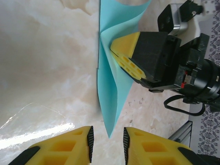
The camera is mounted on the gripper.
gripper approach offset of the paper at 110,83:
11 centimeters.
